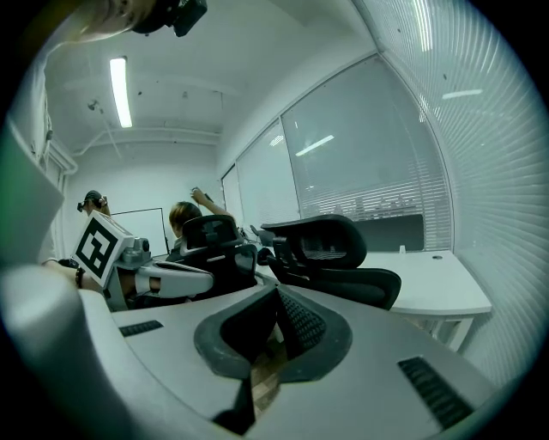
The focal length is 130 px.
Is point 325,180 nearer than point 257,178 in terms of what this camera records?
Yes

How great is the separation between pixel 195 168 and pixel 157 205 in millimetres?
1241

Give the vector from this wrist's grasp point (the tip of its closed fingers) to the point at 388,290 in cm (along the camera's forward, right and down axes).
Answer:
(12.4, 27.2, 11.5)

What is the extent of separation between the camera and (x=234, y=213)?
256.7cm

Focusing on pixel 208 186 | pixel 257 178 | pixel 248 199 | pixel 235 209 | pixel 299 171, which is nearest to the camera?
pixel 299 171

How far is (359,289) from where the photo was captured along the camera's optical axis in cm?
27.1

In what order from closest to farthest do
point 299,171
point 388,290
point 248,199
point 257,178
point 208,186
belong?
point 388,290, point 299,171, point 257,178, point 248,199, point 208,186

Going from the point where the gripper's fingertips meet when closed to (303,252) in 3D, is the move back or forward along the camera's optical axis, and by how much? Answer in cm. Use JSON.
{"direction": "forward", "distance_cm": 22.8}

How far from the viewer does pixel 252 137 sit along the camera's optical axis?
1.783 meters

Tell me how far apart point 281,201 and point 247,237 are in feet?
1.981

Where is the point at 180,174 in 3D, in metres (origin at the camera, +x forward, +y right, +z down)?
(2.530, -2.246, -1.064)

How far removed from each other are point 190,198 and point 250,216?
5.689ft

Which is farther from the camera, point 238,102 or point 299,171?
point 238,102

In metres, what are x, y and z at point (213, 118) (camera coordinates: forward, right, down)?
(2.248, -1.401, -2.250)

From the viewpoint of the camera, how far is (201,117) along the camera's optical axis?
2.117 meters

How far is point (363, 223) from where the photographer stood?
2.853ft

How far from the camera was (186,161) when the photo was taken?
2611 mm

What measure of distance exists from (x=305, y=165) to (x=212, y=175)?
265.6 centimetres

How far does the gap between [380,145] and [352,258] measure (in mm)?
932

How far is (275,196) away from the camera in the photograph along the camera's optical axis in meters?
1.583

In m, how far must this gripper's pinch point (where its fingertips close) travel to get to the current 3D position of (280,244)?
0.231

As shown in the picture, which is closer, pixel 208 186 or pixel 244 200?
pixel 244 200

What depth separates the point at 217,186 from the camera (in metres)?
3.010

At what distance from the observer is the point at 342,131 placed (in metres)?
0.883

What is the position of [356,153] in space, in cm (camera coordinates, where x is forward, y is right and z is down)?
(84.4, 61.2, -51.7)

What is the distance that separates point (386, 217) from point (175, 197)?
351.7cm

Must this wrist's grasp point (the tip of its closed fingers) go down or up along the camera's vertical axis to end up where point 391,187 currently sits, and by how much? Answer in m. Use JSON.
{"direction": "up", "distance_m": 0.277}
